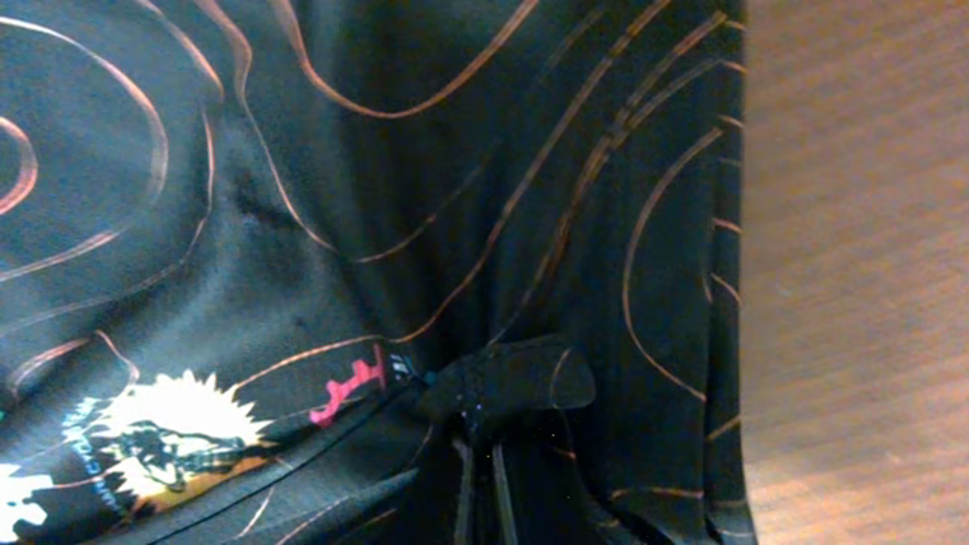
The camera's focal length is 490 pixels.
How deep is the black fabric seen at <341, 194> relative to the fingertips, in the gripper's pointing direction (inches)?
Approx. 0.7 in

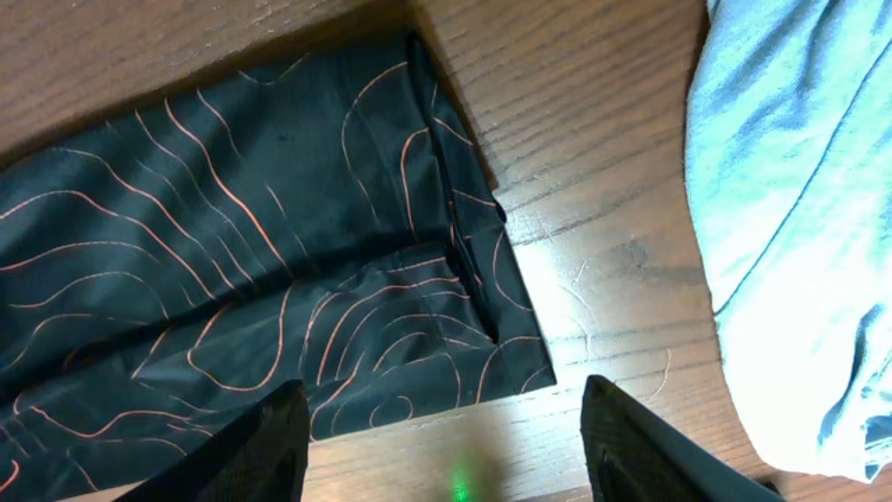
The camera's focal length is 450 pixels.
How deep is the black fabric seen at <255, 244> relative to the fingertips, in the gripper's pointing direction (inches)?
Approx. 3.5 in

